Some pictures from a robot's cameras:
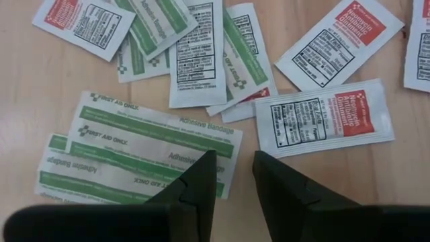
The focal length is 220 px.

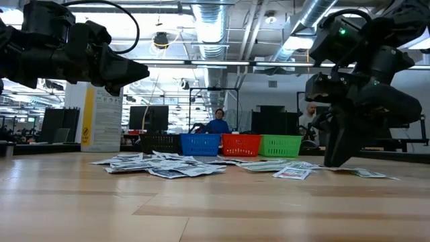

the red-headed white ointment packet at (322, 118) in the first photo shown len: 0.059 m.
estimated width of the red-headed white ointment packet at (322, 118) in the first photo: 0.028 m.
